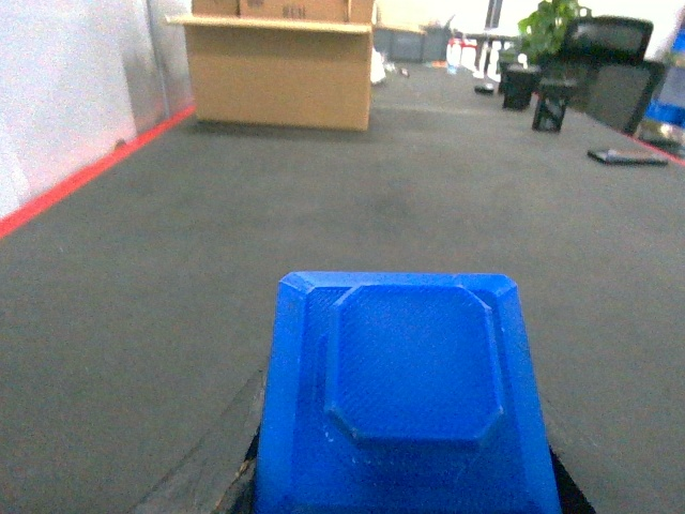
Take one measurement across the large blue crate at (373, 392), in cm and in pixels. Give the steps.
Actual size ≈ 4.3 cm
Opposite edges: (267, 392), (536, 392)
Apparent size = 536 − 267 = 269 px
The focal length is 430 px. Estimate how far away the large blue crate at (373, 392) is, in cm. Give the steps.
Distance from the camera = focal length × actual size / apparent size = 430 × 4.3 / 269 = 6.9 cm
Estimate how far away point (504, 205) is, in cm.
76.2
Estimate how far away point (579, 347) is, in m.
0.44
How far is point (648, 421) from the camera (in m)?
0.36
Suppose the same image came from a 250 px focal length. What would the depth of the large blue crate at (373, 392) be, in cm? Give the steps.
Distance from the camera = focal length × actual size / apparent size = 250 × 4.3 / 269 = 4.0 cm
